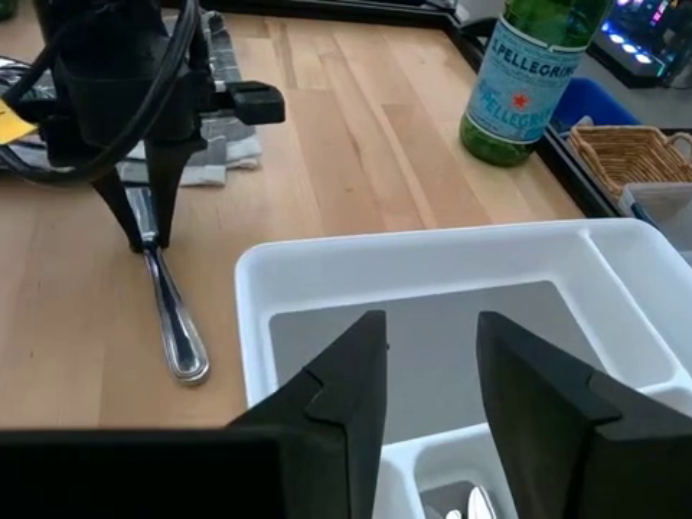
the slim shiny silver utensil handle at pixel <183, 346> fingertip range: 20.6cm
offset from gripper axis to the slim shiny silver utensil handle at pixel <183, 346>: 12.7cm left, 8.3cm down
